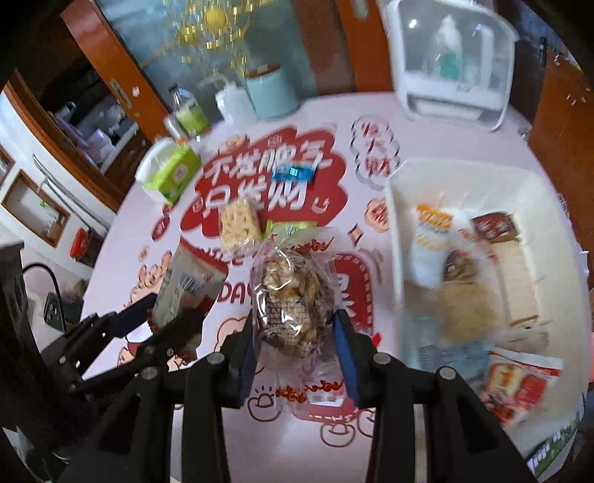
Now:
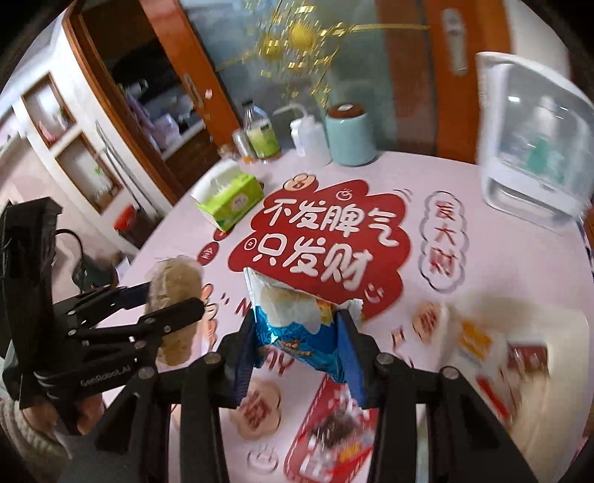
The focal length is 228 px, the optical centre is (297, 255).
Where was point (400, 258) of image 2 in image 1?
[337, 173]
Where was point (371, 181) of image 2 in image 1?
[297, 123]
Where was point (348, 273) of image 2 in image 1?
[292, 196]
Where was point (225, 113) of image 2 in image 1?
[154, 104]
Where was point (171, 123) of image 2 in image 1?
[103, 137]
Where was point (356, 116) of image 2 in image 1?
[273, 70]
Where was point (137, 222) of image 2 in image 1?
[90, 242]
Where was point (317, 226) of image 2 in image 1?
[255, 170]
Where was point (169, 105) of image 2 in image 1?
[98, 121]
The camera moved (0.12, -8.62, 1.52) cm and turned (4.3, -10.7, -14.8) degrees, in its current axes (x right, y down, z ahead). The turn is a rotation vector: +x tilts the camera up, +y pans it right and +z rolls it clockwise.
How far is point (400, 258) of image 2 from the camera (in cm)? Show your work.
In image 1: (337, 173)
Lens distortion: too large to triangulate
Depth ≈ 32.9 cm
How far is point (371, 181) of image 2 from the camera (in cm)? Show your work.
In image 1: (297, 123)
Lens distortion: too large to triangulate
Depth ≈ 45.3 cm
